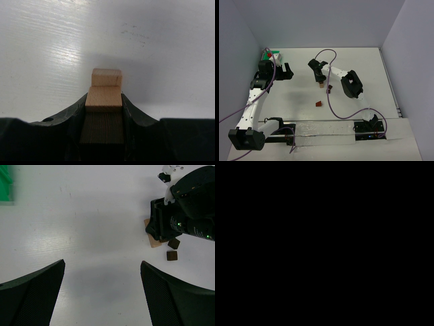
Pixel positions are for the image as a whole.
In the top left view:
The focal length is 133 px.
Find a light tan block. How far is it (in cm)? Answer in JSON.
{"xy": [104, 98], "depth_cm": 11.6}
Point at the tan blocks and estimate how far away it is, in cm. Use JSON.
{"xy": [107, 77], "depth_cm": 12.9}
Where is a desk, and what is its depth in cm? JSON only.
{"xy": [50, 40], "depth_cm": 12.3}
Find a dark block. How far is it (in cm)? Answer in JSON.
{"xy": [102, 129], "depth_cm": 9.4}
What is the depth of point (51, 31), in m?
0.119
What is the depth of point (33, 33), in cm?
11.9
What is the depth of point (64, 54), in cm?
13.0
